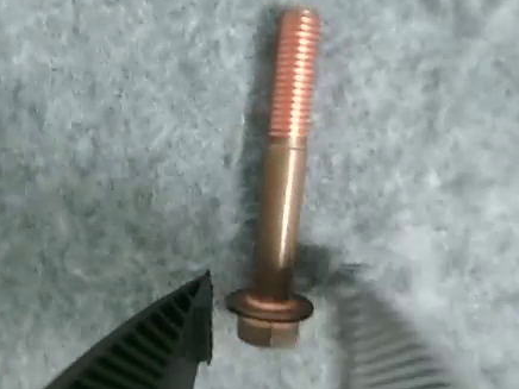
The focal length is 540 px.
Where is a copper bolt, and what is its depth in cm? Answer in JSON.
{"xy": [281, 174], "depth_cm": 11.8}
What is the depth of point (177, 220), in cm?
13.2
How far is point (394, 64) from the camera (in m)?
0.12
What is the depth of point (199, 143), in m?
0.13
